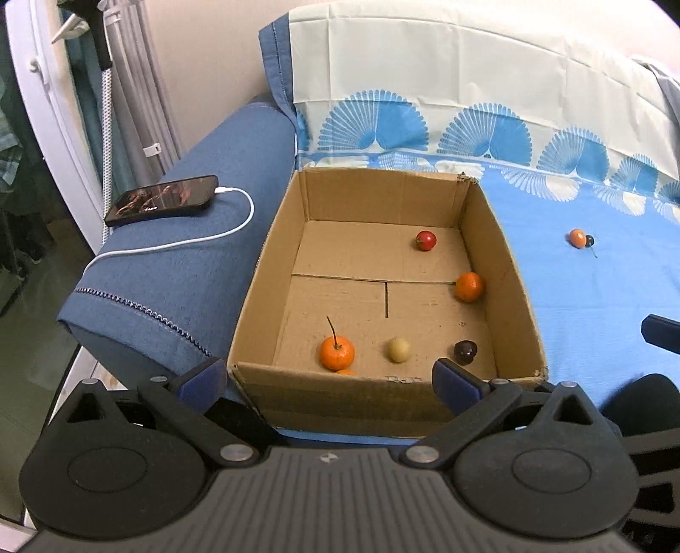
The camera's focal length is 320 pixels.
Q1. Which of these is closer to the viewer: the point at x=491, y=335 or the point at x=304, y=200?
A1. The nearer one is the point at x=491, y=335.

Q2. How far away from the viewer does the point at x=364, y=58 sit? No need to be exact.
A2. The camera is 60 cm from the point at x=364, y=58.

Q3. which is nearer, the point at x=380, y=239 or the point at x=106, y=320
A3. It's the point at x=106, y=320.

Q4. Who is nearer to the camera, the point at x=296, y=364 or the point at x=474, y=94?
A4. The point at x=296, y=364, it seems.

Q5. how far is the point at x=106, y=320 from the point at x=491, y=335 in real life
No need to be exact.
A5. I'd say 43 cm.

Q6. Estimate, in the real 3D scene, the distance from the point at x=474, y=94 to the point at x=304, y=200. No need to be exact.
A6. Approximately 52 cm.

